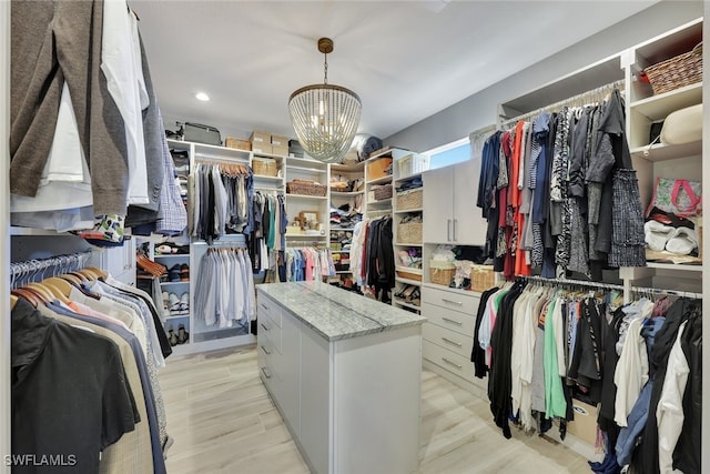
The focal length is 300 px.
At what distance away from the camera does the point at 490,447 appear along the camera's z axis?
184 centimetres

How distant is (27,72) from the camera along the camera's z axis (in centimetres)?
67

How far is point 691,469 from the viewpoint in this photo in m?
1.20

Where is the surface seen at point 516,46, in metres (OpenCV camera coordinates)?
(1.19, -1.41, 2.20)

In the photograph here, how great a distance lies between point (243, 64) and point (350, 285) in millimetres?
3021

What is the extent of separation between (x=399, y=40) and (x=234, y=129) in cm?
253

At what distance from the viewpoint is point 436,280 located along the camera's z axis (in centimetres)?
290

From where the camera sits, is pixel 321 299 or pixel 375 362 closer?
pixel 375 362

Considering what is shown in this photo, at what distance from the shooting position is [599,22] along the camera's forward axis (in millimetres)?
1974

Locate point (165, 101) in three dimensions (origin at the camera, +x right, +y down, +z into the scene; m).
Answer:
(-1.96, -1.40, 3.09)

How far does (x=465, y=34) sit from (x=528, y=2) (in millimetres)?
400

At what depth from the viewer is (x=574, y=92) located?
78.6 inches

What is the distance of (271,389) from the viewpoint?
2.30m

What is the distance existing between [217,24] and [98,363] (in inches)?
85.2

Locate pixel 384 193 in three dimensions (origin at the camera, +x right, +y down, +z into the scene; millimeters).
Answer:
(365, -537, 3693)

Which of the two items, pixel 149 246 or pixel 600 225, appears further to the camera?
pixel 149 246

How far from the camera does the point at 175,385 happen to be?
261cm

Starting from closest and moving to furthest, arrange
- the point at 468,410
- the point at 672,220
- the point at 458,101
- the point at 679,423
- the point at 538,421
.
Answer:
the point at 679,423
the point at 672,220
the point at 538,421
the point at 468,410
the point at 458,101

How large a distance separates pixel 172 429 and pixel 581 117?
317 centimetres

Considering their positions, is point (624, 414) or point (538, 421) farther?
point (538, 421)

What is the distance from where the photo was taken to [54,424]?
674 mm

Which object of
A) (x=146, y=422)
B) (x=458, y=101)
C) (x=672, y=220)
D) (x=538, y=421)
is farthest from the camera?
(x=458, y=101)

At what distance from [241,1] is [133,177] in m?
1.63
